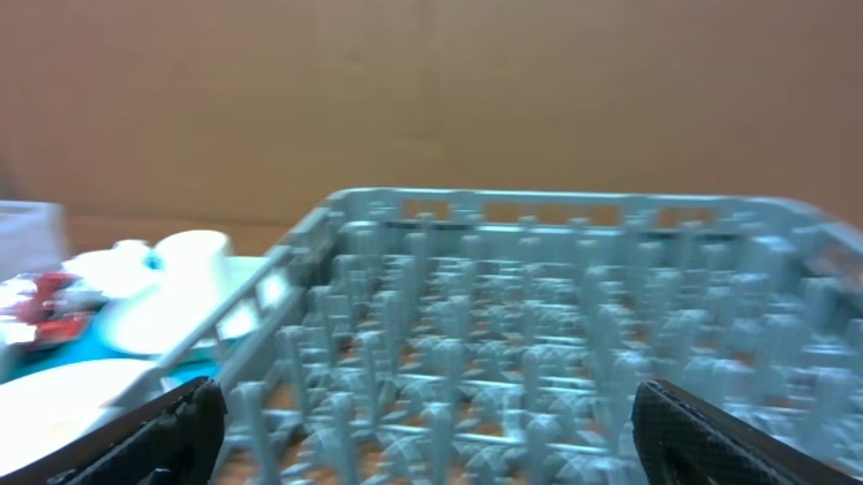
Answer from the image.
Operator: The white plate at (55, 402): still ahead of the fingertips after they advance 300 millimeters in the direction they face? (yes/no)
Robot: No.
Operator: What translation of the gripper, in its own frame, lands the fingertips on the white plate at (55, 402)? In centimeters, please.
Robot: Shift 28.9 centimeters to the left, 18.2 centimeters down and 18.0 centimeters forward.
